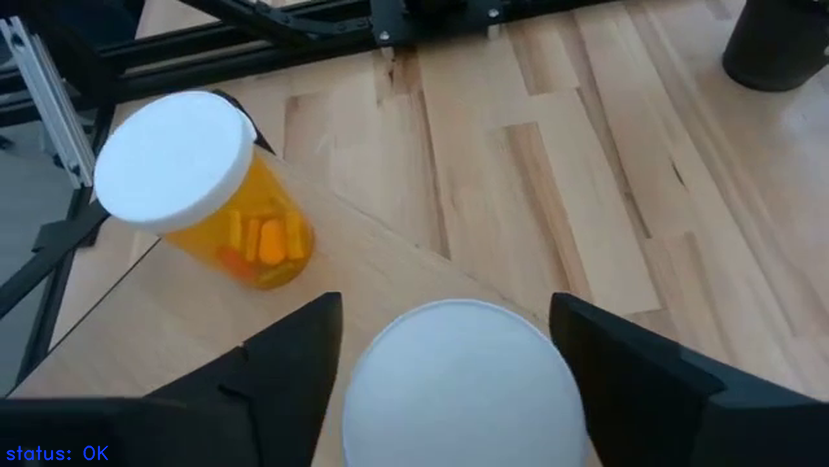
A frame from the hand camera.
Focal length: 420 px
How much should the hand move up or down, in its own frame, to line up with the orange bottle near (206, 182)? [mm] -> up by 30 millimetres
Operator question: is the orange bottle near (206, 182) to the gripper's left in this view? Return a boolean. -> true
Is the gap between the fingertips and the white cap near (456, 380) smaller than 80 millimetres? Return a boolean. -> true
